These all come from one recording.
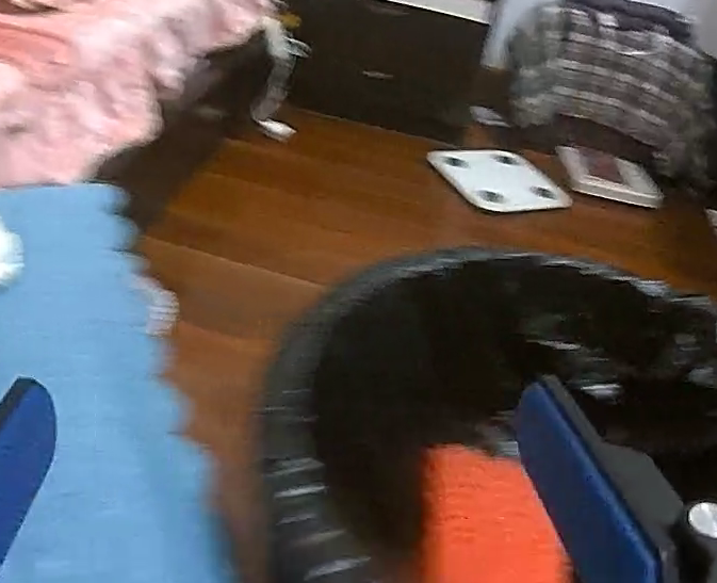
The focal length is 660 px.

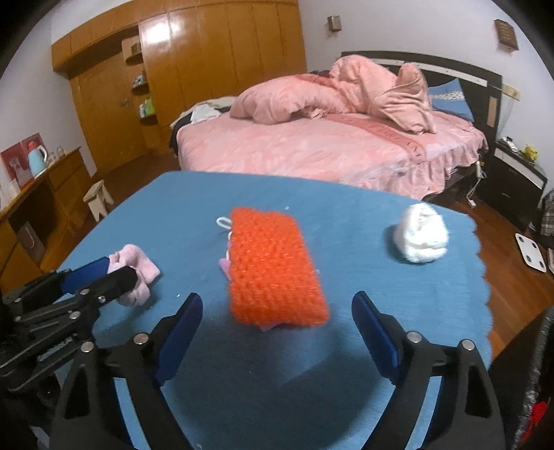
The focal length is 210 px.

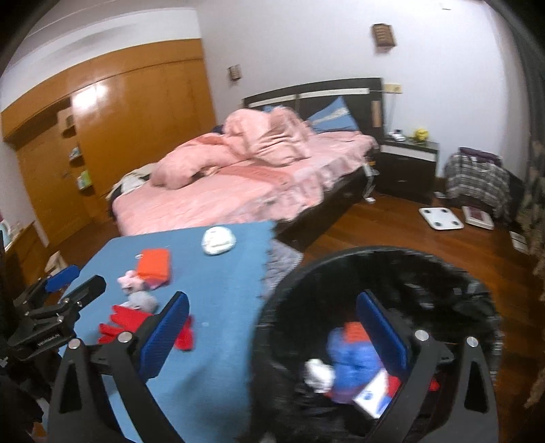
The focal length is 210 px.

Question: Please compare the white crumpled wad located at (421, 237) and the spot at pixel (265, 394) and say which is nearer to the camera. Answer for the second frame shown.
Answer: The spot at pixel (265, 394) sits closer.

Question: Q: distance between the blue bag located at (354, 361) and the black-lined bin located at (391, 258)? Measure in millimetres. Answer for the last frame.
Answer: Looks like 183 millimetres.

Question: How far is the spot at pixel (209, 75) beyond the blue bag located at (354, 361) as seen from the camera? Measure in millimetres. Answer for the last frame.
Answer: Depth difference is 2513 millimetres.

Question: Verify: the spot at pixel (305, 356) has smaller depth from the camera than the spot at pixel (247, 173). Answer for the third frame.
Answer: yes

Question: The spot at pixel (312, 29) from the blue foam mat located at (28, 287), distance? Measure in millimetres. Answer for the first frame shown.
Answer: Roughly 1548 millimetres.

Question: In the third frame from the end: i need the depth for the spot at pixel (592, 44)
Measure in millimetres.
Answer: 1677 millimetres.

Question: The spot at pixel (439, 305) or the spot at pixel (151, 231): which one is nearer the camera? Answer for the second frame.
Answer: The spot at pixel (439, 305) sits closer.

